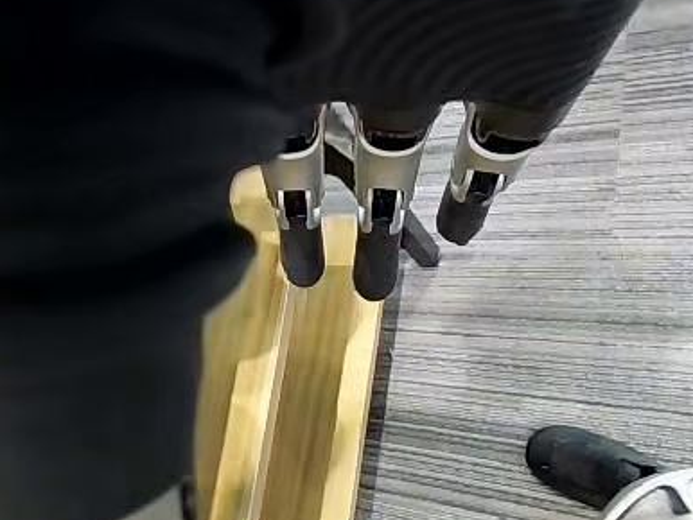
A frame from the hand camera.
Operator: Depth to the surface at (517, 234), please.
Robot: 58.3 cm
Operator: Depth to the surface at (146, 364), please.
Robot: 5.2 cm
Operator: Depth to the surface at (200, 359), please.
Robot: 6.1 cm
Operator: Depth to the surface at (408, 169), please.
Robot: 13.6 cm
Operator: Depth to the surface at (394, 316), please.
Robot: 61.8 cm
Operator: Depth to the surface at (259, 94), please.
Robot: 5.5 cm
